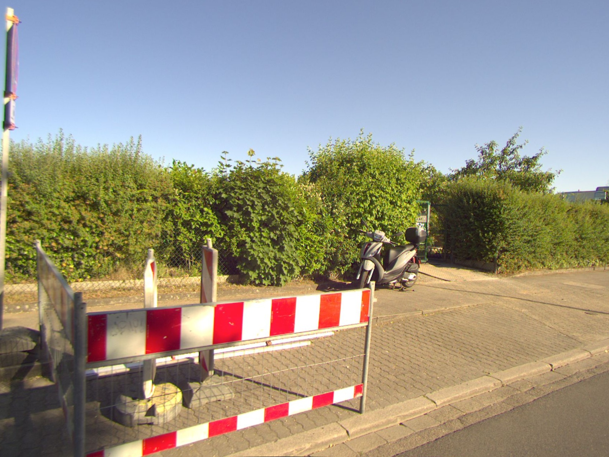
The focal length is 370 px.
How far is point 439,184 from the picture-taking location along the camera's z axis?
13.7m

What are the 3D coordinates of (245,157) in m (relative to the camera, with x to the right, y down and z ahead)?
(-1.07, -1.23, 6.70)

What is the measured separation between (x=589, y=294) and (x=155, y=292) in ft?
29.9

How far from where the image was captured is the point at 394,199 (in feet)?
27.5

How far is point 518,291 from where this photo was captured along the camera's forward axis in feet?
27.4

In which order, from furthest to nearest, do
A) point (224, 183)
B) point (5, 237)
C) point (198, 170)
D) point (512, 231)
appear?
point (512, 231) > point (198, 170) > point (224, 183) > point (5, 237)

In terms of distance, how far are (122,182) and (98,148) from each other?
78 cm

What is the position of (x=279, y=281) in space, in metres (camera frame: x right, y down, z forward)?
(-0.47, 0.95, 6.96)

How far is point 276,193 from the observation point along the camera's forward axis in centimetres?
689

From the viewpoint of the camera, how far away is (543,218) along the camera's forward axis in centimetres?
1201

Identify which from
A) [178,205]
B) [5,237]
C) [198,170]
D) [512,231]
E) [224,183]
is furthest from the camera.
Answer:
[512,231]

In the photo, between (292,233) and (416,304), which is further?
(292,233)

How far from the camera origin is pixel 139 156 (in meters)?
6.06

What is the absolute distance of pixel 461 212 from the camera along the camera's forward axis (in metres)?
11.8

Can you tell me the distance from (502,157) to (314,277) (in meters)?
10.5

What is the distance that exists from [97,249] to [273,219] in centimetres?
294

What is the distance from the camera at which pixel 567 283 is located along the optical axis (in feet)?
31.2

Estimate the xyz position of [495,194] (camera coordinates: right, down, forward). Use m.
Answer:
(5.47, -0.95, 11.10)

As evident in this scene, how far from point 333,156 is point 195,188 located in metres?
3.20

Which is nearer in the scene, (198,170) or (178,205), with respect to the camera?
(178,205)

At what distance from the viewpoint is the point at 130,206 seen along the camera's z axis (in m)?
5.72

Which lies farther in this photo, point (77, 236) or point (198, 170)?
point (198, 170)

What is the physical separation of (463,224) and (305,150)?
6064 mm
